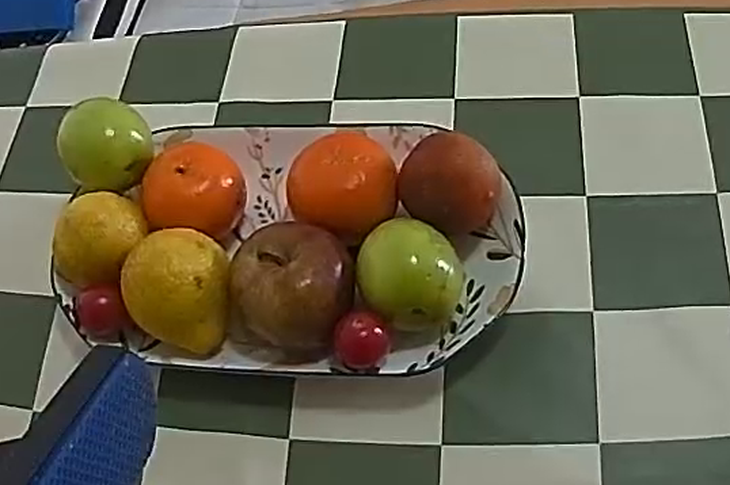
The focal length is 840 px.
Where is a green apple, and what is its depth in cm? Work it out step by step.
Location: (409, 272)
Endpoints: (368, 236), (452, 311)
Size in pixels = √((452 - 368)² + (311 - 236)²) = 113 px
Real size ≈ 5.7 cm
Distance from the camera = focal length · real size / size in pixels = 840 · 5.7 / 113 = 42.4 cm
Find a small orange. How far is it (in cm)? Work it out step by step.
Location: (341, 180)
Endpoints: (294, 159), (397, 205)
Size in pixels = √((397 - 294)² + (205 - 159)²) = 113 px
Real size ≈ 6.3 cm
Distance from the camera = focal length · real size / size in pixels = 840 · 6.3 / 113 = 46.8 cm
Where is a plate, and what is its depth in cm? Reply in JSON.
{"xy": [491, 254], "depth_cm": 45.5}
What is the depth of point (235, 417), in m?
0.416
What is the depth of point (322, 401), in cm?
42.2
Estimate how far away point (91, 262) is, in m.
0.417
